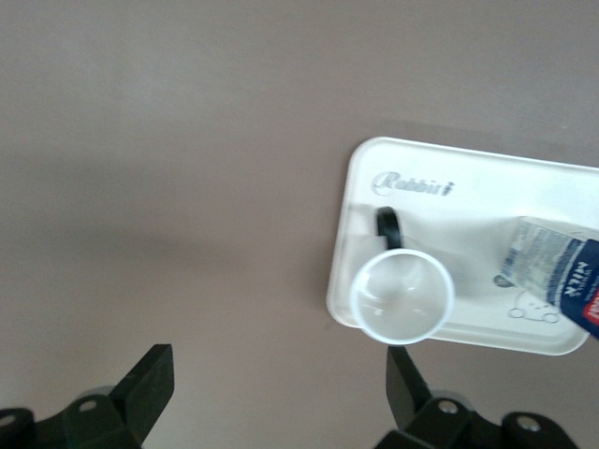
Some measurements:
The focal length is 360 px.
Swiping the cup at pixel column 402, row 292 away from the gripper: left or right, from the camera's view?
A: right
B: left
A
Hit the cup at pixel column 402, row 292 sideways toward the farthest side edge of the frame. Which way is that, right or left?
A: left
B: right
A
